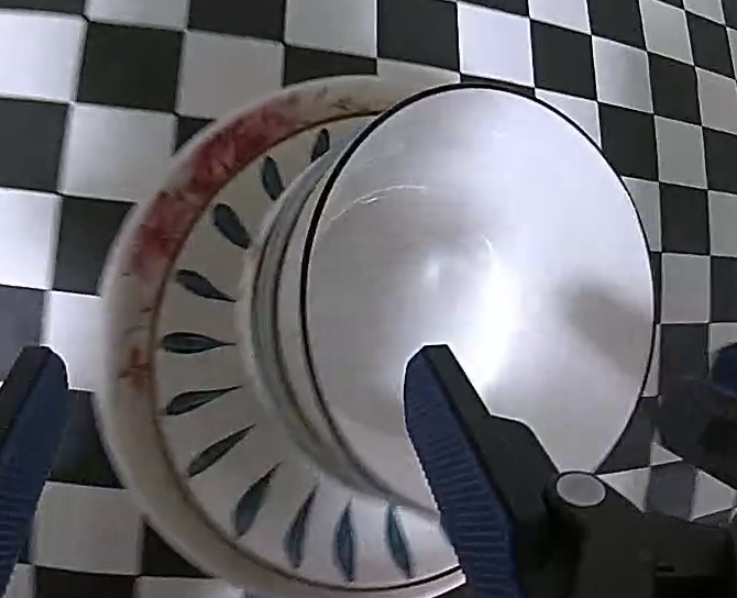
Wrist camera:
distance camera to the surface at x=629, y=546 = 0.073 metres.
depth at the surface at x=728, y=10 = 0.387 metres.
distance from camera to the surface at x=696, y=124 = 0.364 metres.
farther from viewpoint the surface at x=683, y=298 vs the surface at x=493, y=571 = The surface at x=683, y=298.
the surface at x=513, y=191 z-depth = 0.187 metres.
